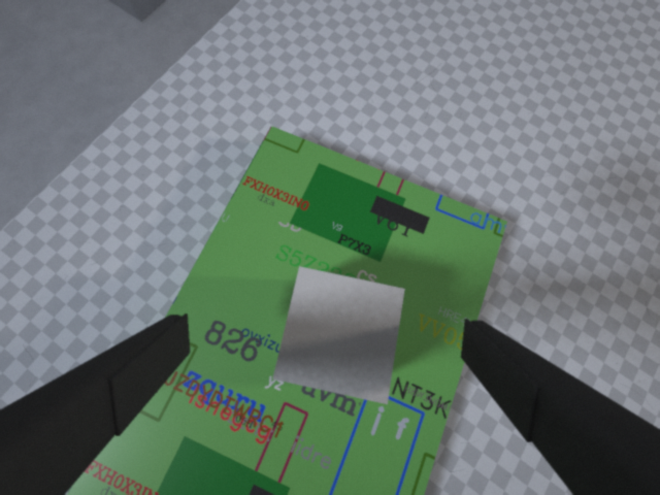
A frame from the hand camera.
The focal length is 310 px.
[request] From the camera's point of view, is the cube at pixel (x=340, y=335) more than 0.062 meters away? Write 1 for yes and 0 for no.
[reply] 1
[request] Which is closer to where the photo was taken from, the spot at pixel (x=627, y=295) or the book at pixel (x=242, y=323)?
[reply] the book at pixel (x=242, y=323)
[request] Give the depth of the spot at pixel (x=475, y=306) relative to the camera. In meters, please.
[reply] about 0.175 meters
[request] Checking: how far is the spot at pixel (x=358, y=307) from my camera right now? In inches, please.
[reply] about 5.0 inches
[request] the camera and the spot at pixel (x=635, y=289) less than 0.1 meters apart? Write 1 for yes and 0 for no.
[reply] 0
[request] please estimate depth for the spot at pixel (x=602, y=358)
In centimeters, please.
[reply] about 19.4 centimeters
